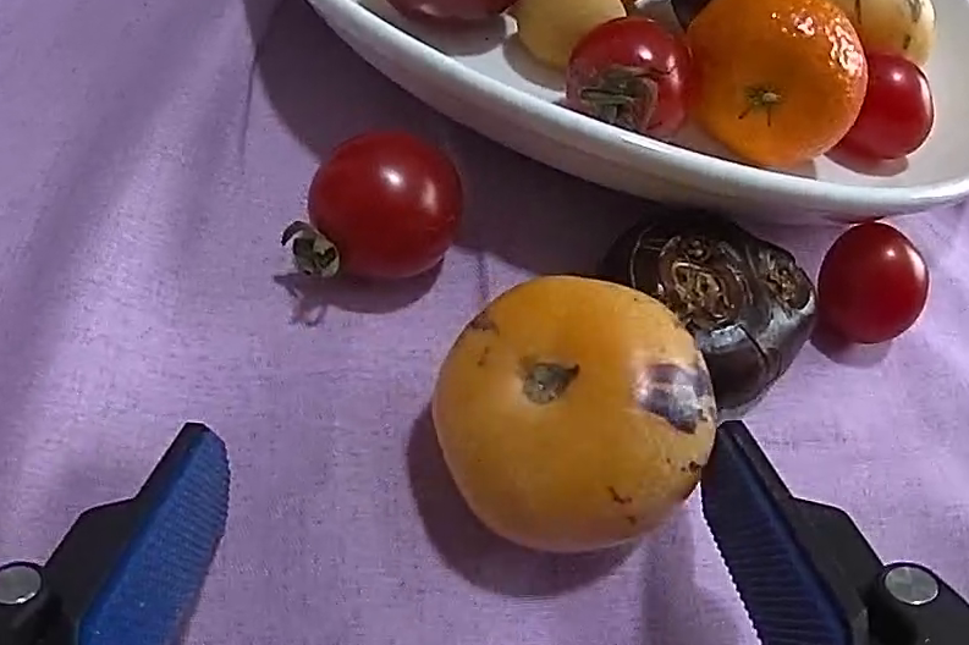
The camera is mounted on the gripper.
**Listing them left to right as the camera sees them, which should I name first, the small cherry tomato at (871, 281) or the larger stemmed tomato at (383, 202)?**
the larger stemmed tomato

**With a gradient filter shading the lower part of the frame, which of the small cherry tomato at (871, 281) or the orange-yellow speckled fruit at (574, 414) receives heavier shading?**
the orange-yellow speckled fruit

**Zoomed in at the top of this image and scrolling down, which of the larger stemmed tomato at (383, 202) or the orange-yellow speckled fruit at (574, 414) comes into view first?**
the larger stemmed tomato

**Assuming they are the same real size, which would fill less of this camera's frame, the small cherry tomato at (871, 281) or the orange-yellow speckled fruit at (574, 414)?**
the small cherry tomato

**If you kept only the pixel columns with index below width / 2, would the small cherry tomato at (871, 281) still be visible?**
no

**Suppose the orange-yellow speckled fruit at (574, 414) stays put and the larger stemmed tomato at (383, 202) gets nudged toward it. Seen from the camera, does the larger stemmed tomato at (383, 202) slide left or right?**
right

